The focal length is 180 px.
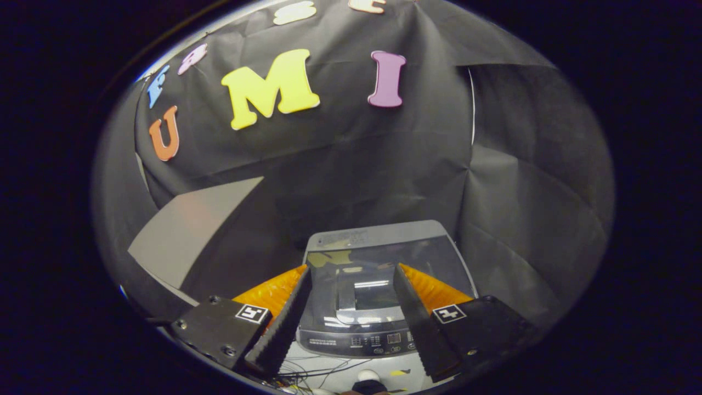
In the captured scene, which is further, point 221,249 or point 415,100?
point 415,100

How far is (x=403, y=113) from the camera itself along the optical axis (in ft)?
2.046

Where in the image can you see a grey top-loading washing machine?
(378, 241)

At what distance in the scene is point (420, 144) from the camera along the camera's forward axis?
2.273 feet

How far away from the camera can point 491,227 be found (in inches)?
21.34

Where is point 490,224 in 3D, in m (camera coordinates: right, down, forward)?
(0.536, 0.110, 0.545)

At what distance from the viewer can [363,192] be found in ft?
2.669

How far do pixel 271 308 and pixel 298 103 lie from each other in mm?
656

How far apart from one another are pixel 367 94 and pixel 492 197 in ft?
2.142

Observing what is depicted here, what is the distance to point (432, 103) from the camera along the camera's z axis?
0.562 m

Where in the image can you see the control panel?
[364,343]

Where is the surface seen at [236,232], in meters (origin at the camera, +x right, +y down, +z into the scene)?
(-0.199, 0.062, 0.241)

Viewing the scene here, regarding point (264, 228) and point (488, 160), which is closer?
point (264, 228)

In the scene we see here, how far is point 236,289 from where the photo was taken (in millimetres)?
194

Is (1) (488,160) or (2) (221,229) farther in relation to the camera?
(1) (488,160)

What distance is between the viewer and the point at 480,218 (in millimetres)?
599

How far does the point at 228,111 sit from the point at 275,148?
0.951 ft

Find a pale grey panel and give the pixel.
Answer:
(186, 236)

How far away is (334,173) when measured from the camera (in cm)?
73.6

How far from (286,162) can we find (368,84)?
482mm
